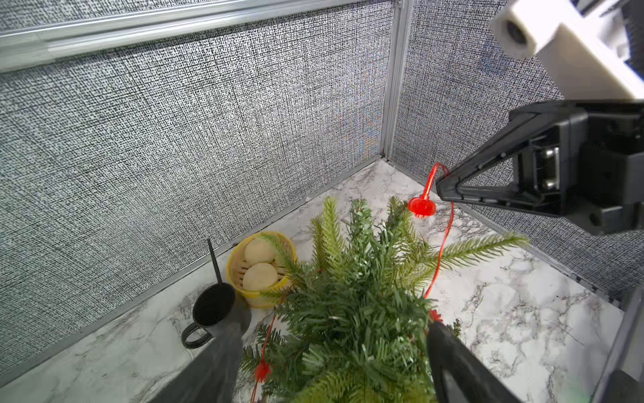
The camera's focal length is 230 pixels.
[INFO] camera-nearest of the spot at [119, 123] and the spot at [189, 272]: spot at [119, 123]
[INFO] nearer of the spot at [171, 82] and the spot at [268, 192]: spot at [171, 82]
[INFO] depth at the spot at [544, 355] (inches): 16.8
